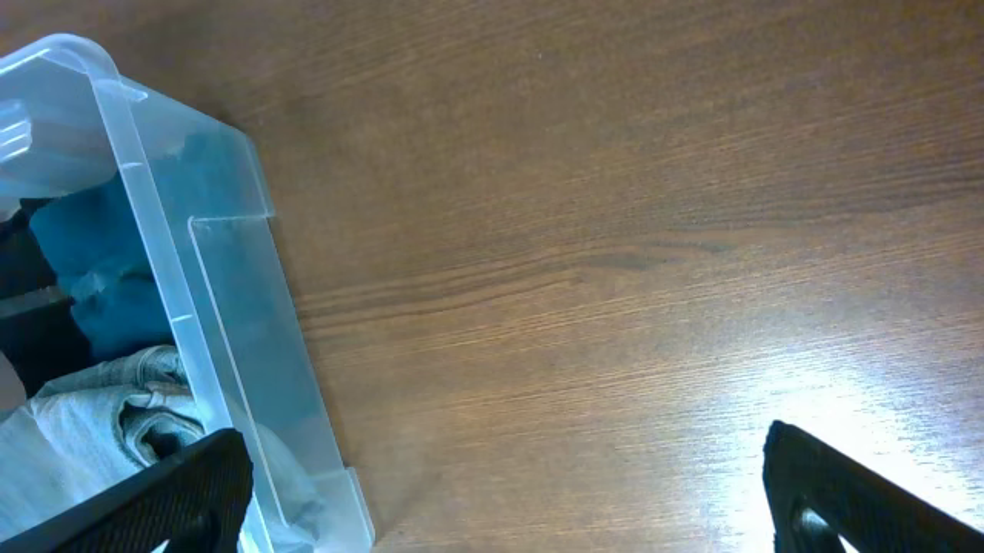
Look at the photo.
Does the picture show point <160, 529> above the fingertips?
Nope.
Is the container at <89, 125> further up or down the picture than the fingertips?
Up.
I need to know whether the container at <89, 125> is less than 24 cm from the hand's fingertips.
Nope.
